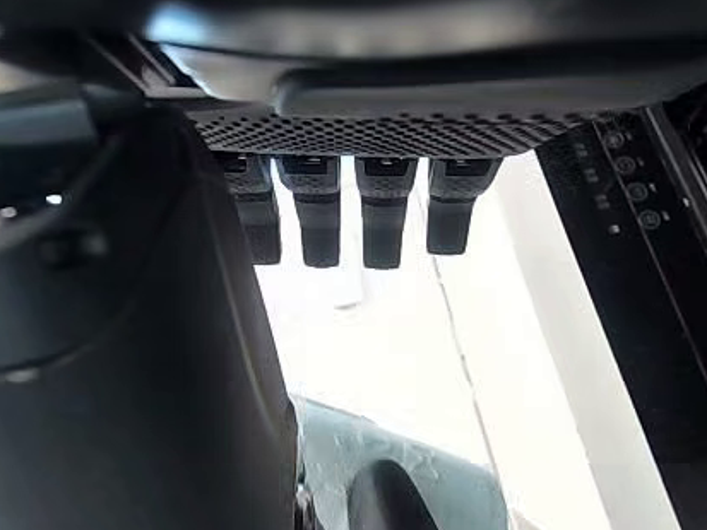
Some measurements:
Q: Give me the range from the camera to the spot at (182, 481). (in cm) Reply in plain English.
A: Measured from the camera, the spot at (182, 481) is 6.1 centimeters away.
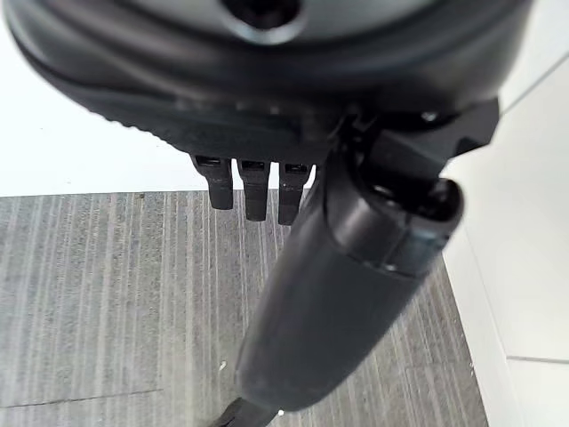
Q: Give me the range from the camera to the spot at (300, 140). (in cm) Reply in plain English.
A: Measured from the camera, the spot at (300, 140) is 6.2 centimeters away.
